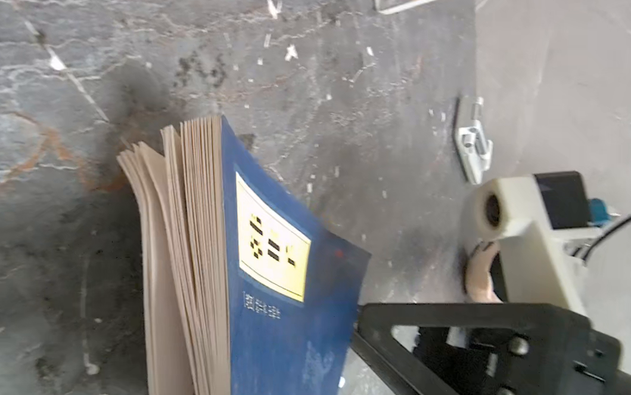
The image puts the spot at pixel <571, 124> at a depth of 68 centimetres.
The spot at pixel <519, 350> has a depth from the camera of 20 centimetres.
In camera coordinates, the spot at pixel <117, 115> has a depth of 13 centimetres.
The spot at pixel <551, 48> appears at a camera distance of 68 centimetres.
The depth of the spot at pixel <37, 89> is 11 centimetres.
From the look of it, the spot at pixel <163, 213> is 11 centimetres from the camera.
